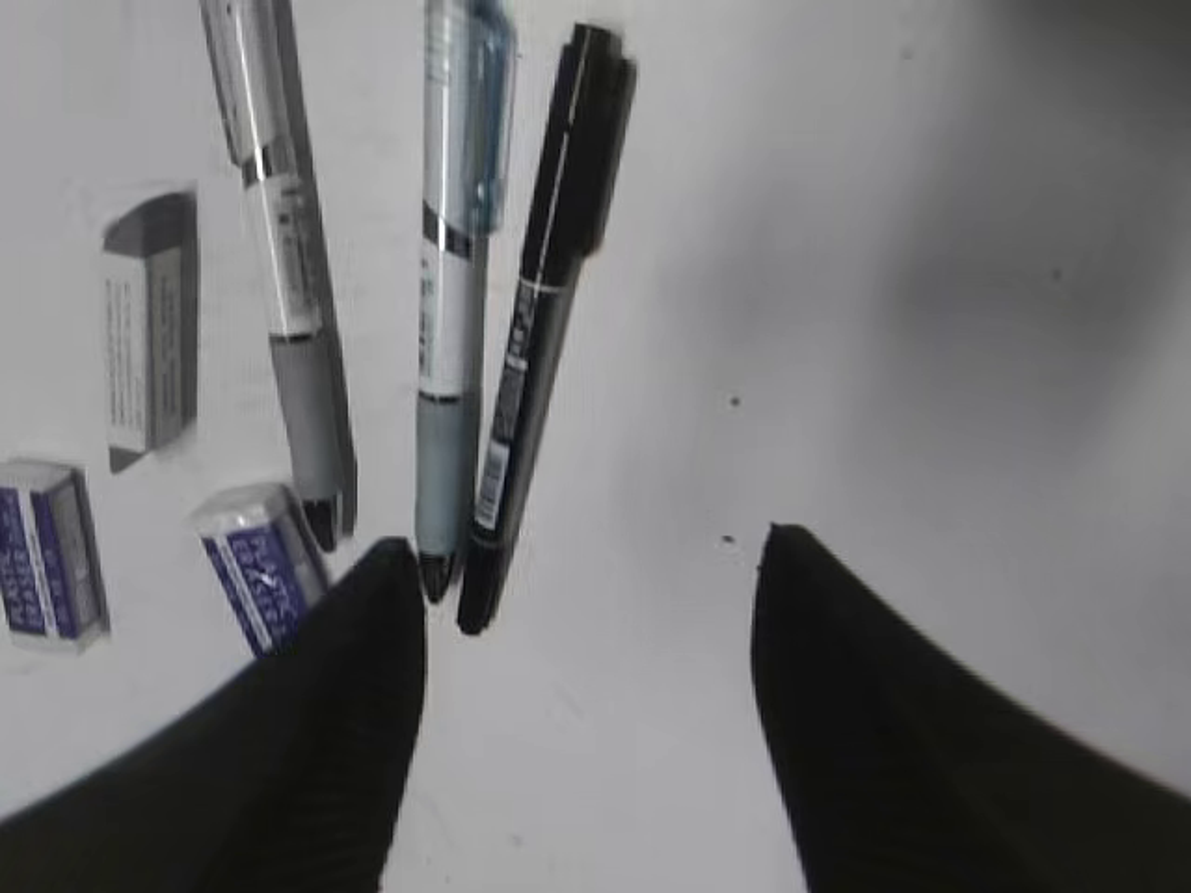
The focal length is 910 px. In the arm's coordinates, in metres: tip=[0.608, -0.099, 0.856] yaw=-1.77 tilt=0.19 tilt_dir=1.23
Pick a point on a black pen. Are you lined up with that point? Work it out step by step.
Black pen: at (549, 300)
Spot straight below the gripper: (655, 382)
Gap right in the image ~ -0.022 m
Gap up in the image ~ 0.019 m
Image right, in the arm's axes = (cos(yaw), sin(yaw)) = (cos(-1.77), sin(-1.77)) = (-0.198, -0.980)
Image up, in the arm's axes = (-sin(yaw), cos(yaw)) = (0.980, -0.198)
Move = gap right * image right + gap up * image up = -0.022 * (-0.198, -0.980) + 0.019 * (0.980, -0.198) = (0.023, 0.018) m
Goal = tip + move = (0.608, -0.099) + (0.023, 0.018) = (0.631, -0.081) m
Distance to move = sqrt(0.023**2 + 0.018**2) = 0.029 m
Lined up (within 0.02 m)? 0.029 >= 0.02, so no
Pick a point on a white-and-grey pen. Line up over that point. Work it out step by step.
White-and-grey pen: at (289, 261)
Spot straight below the gripper: (655, 382)
Gap right in the image ~ -0.076 m
Gap up in the image ~ 0.026 m
Image right, in the arm's axes = (cos(yaw), sin(yaw)) = (cos(-1.77), sin(-1.77)) = (-0.198, -0.980)
Image up, in the arm's axes = (-sin(yaw), cos(yaw)) = (0.980, -0.198)
Move = gap right * image right + gap up * image up = -0.076 * (-0.198, -0.980) + 0.026 * (0.980, -0.198) = (0.041, 0.069) m
Goal = tip + move = (0.608, -0.099) + (0.041, 0.069) = (0.649, -0.030) m
Distance to move = sqrt(0.041**2 + 0.069**2) = 0.080 m
Lined up before the move (within 0.02 m)? 0.080 >= 0.02, so no
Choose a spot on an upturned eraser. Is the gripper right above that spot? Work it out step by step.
Upturned eraser: at (155, 326)
Spot straight below the gripper: (655, 382)
Gap right in the image ~ -0.105 m
Gap up in the image ~ 0.011 m
Image right, in the arm's axes = (cos(yaw), sin(yaw)) = (cos(-1.77), sin(-1.77)) = (-0.198, -0.980)
Image up, in the arm's axes = (-sin(yaw), cos(yaw)) = (0.980, -0.198)
Move = gap right * image right + gap up * image up = -0.105 * (-0.198, -0.980) + 0.011 * (0.980, -0.198) = (0.032, 0.101) m
Goal = tip + move = (0.608, -0.099) + (0.032, 0.101) = (0.640, 0.002) m
Distance to move = sqrt(0.032**2 + 0.101**2) = 0.106 m
Lined up (within 0.02 m)? 0.106 >= 0.02, so no
